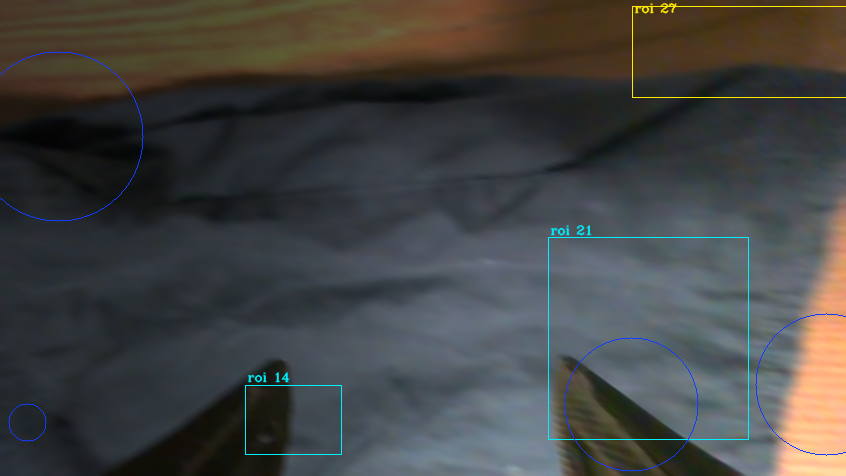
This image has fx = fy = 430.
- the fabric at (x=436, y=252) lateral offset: 0.8 centimeters right
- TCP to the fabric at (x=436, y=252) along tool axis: 11.1 centimeters
